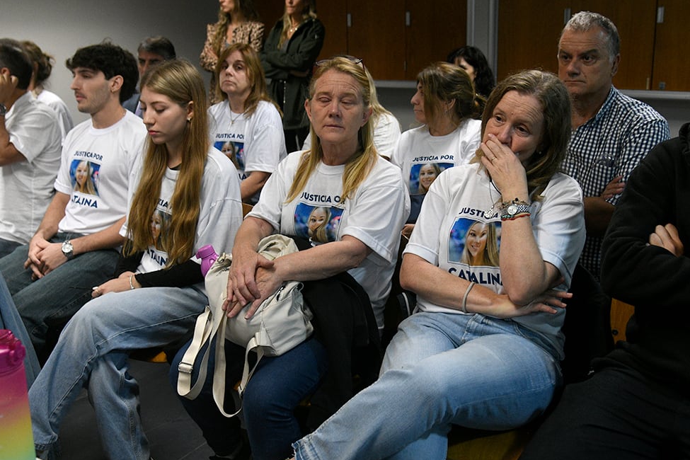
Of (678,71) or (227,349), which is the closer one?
(227,349)

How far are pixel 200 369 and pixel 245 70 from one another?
75.5 inches

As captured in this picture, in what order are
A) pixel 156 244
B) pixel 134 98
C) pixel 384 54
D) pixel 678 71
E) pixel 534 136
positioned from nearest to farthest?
pixel 534 136 → pixel 156 244 → pixel 134 98 → pixel 678 71 → pixel 384 54

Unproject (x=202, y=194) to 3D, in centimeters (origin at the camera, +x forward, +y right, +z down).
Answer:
(234, -47, -12)

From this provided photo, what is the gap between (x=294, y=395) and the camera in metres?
1.86

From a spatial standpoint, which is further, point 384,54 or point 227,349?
point 384,54

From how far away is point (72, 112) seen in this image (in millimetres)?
6357

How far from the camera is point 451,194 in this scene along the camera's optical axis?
2.06 metres

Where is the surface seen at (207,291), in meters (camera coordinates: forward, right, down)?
(2.04, -0.40, 0.18)

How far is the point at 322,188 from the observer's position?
2.23 metres

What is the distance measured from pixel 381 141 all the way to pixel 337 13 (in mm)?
3774

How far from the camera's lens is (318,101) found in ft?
7.23

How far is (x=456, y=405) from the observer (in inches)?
63.5

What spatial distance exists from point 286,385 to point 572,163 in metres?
1.39

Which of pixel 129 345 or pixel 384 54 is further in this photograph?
pixel 384 54

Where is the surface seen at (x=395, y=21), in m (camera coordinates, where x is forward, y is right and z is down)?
(6.59, 0.47, -1.92)

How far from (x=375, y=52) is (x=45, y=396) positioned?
5.34 meters

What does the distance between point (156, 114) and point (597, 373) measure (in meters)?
1.56

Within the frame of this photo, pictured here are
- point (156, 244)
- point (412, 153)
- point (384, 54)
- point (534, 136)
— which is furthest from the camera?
point (384, 54)

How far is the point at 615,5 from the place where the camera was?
5.62 metres

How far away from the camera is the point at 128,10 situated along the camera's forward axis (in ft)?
22.3

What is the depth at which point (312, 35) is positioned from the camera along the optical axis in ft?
15.8

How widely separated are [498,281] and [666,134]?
0.96 m
